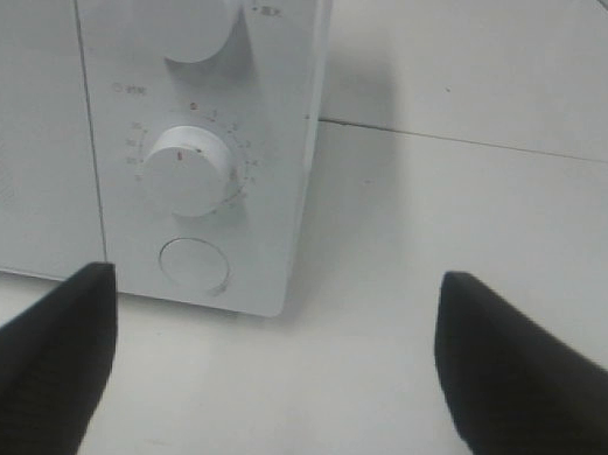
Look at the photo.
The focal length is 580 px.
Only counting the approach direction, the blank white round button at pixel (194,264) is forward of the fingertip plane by 15.3 cm.
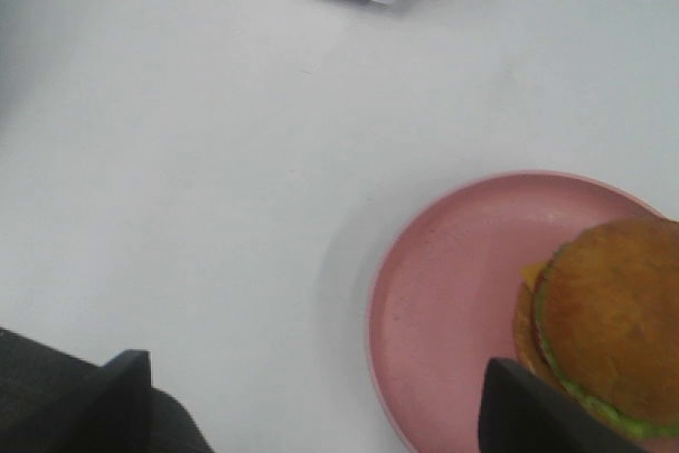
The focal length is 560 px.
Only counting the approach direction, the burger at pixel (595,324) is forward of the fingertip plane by 12.6 cm.
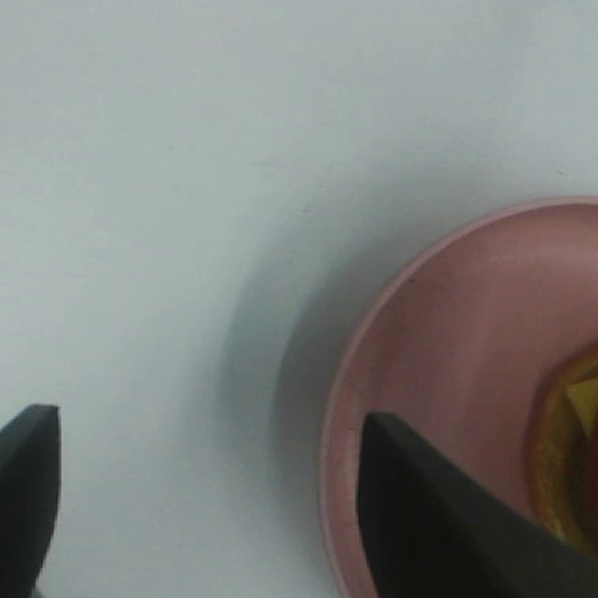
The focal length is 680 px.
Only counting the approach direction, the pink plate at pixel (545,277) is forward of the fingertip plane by 15.6 cm.
